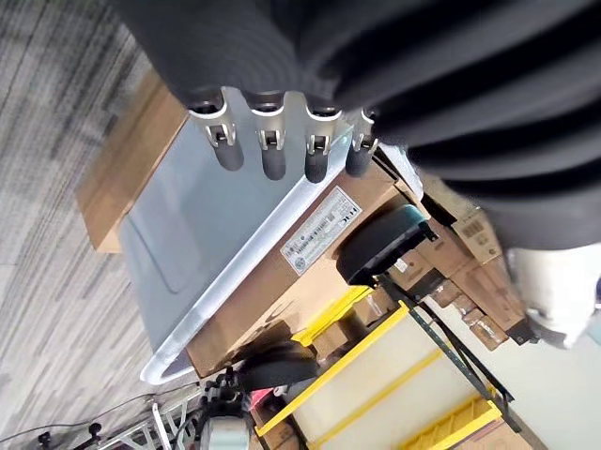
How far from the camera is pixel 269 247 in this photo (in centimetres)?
40.0

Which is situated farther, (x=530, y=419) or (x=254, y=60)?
(x=530, y=419)

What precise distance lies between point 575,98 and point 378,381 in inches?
112.86

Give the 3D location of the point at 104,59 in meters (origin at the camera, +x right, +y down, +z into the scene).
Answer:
(-0.366, -0.326, 0.529)

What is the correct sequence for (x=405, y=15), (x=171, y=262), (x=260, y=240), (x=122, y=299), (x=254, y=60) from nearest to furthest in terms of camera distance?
(x=405, y=15)
(x=254, y=60)
(x=260, y=240)
(x=171, y=262)
(x=122, y=299)

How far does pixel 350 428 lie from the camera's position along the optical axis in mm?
2688

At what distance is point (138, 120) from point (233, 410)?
1.881ft

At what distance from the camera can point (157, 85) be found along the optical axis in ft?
1.936

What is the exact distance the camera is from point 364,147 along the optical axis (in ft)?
0.513

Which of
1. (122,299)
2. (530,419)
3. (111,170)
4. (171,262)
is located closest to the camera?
(171,262)

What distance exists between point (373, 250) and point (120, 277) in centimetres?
91.8

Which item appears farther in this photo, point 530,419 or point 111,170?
point 530,419

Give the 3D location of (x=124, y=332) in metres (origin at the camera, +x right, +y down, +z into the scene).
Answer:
(-0.750, 0.377, 1.204)

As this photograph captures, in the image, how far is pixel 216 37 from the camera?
0.202ft

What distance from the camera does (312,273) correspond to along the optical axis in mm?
414

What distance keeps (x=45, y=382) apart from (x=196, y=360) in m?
1.162

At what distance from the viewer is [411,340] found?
2421 millimetres

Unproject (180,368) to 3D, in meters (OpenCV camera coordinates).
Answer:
(-0.223, 0.226, 0.517)

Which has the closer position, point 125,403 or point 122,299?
point 122,299

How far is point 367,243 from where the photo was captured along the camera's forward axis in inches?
14.97

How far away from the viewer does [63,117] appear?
560mm

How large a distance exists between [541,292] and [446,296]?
2114 mm

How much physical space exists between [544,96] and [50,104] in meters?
0.738
